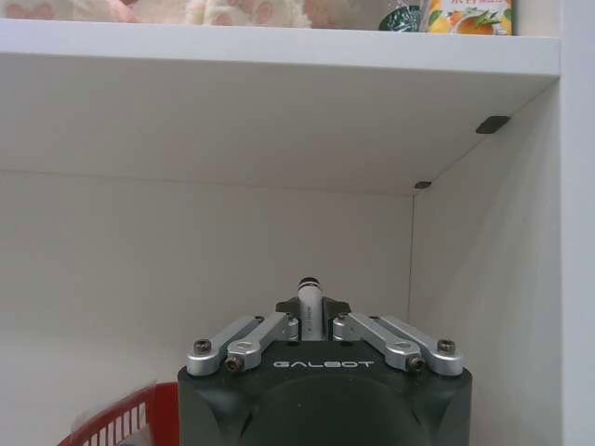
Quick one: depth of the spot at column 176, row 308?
38.5 centimeters
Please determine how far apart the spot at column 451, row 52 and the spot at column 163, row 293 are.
34.2 centimeters
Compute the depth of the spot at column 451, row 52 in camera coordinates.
15.4 centimeters
